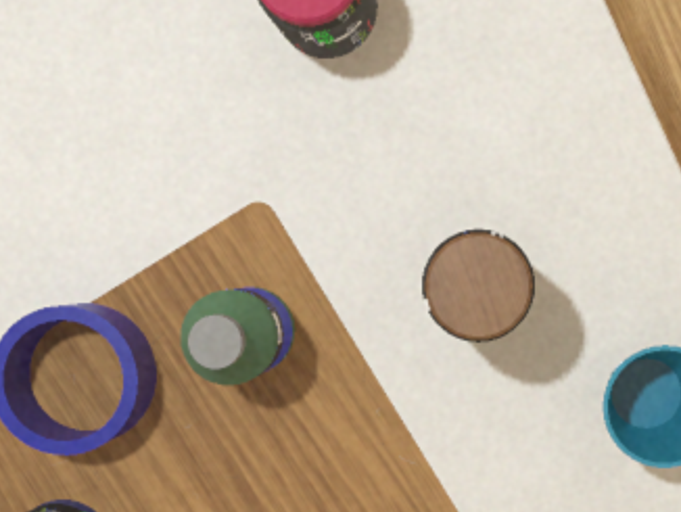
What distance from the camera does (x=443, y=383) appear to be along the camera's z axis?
0.805m

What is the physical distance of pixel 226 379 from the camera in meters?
0.724

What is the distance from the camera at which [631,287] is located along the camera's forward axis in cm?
79.3

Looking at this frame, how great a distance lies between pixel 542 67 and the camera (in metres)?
0.800

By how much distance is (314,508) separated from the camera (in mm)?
813

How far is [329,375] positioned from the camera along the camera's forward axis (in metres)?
0.812

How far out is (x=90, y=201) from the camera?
82.9 cm

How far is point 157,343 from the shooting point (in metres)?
0.824

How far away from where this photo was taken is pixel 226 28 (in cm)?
82.0
